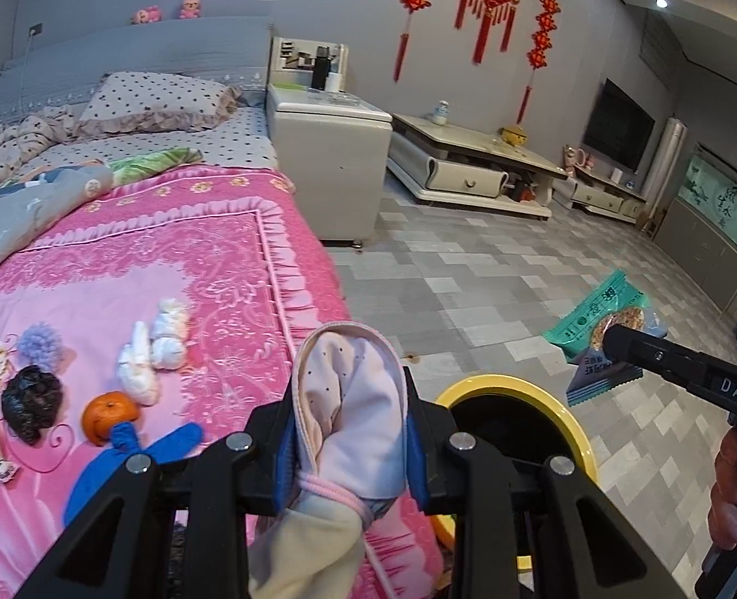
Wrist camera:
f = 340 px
depth from camera for the white bedside cabinet at column 328, row 165
=> 120 cm
depth from camera for the yellow-rimmed bin at column 573, row 432
=> 39 cm
depth from camera for the bed at column 219, row 263
=> 44 cm
depth from camera for the dotted pillow at column 158, row 105
=> 111 cm
depth from camera for the low TV stand at column 472, row 170
=> 196 cm
depth from camera for pixel column 466, row 111
=> 235 cm
As seen in the photo, which lies farther from the camera: pixel column 336, row 263 or the wrapper at column 592, row 313?
=> pixel column 336, row 263
Can you tell how far pixel column 378, row 282 is from the camera?
=> 134 cm
